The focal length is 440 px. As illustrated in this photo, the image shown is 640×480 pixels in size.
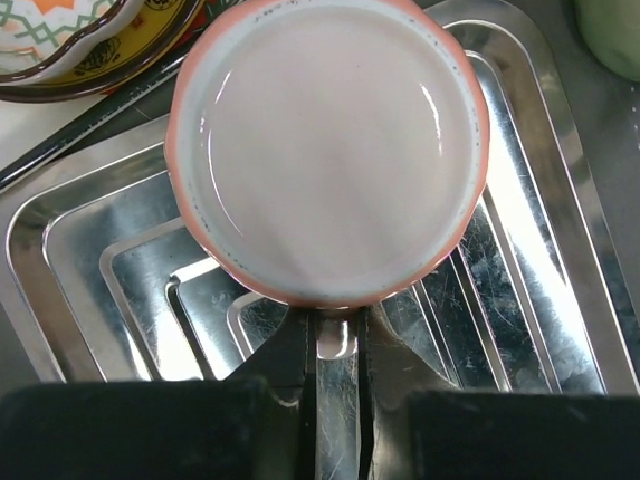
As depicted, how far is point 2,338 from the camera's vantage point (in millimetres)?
205

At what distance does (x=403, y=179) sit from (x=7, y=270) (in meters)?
0.18

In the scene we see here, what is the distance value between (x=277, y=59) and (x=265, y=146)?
0.063 ft

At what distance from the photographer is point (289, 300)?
10.9 centimetres

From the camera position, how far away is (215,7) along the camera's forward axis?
18.4cm

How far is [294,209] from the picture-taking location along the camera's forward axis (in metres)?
0.10

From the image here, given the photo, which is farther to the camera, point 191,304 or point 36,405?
point 191,304

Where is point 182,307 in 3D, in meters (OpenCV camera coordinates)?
(-0.063, 0.031, 0.202)

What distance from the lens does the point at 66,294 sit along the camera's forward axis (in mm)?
202

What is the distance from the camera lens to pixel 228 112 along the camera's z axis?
0.10 meters

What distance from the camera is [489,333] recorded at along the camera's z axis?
0.20 meters

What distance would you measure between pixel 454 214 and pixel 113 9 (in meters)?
0.14

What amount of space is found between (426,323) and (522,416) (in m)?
0.17

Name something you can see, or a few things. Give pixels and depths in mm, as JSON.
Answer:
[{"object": "steel tray", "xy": [556, 258], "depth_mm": 196}, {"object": "glazed bowl", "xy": [76, 34], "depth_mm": 156}]

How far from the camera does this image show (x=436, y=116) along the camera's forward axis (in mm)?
100

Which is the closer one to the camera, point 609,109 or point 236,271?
point 236,271

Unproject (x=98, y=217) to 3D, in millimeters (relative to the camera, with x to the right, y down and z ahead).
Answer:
(-99, -10, 199)
